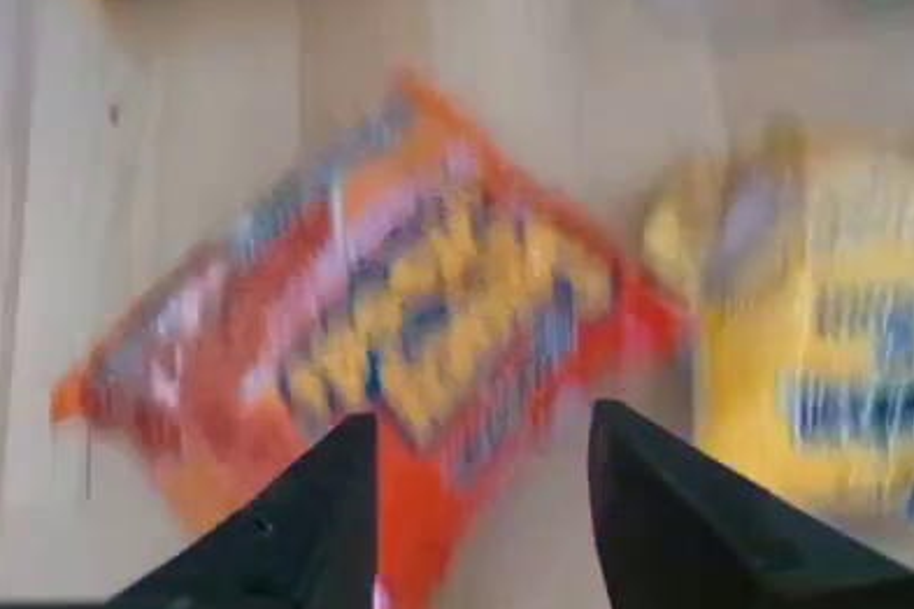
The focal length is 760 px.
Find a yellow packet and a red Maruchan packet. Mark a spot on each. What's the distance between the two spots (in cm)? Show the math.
Yellow packet: pixel (901, 266), depth ≈ 17.9 cm
Red Maruchan packet: pixel (415, 296), depth ≈ 18.1 cm
Difference in the image plane ≈ 11.6 cm
Depth difference = 18.1 - 17.9 = 0.2 cm
Distance = √(difference in the image plane² + depth difference²) = √(11.6² + 0.2²) = 11.6 cm
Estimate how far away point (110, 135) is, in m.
0.25
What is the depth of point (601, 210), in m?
0.23
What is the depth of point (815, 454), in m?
0.17
